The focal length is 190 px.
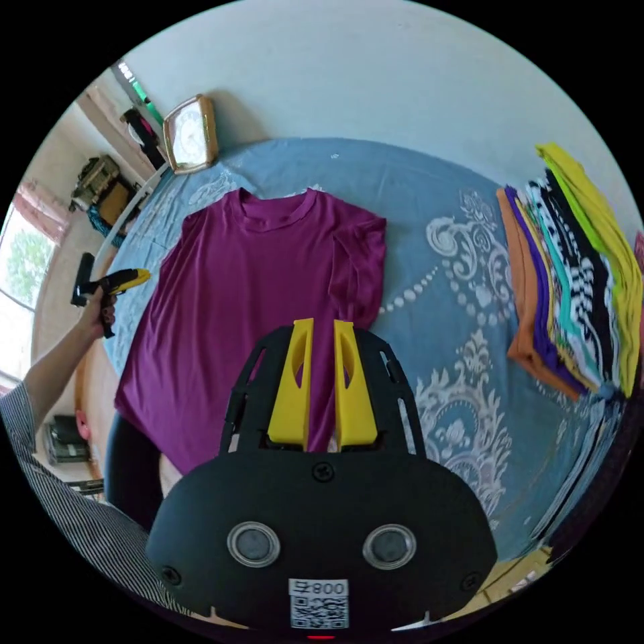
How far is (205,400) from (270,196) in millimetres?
702

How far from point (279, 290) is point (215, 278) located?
242mm

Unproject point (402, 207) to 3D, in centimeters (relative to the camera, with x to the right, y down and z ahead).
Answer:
(23.9, -36.8, 48.2)

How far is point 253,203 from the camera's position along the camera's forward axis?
1.873 ft

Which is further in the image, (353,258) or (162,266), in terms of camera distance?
(162,266)

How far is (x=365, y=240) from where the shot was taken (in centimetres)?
46.0

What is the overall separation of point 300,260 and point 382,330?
0.281 metres

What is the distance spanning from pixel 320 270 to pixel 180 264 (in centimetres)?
56.4

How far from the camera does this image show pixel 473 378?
343 millimetres

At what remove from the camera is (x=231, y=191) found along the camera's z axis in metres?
0.607

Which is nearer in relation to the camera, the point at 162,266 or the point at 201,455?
the point at 201,455

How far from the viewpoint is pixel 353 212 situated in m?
0.479

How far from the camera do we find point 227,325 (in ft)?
1.568

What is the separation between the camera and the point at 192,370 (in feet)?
1.510

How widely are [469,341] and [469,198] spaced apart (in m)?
0.529

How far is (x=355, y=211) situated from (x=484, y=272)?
1.334 feet

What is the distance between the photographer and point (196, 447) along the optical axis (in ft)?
1.291

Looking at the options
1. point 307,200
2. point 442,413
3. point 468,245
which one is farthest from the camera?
point 307,200

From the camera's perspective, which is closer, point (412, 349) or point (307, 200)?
point (412, 349)

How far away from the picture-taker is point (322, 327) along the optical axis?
431mm

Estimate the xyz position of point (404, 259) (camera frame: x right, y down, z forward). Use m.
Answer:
(0.208, -0.176, 0.443)

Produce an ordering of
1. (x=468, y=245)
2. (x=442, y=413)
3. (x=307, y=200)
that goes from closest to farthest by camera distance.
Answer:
1. (x=442, y=413)
2. (x=468, y=245)
3. (x=307, y=200)

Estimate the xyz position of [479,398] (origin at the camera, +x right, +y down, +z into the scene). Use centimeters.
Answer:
(35.8, 16.2, 32.9)
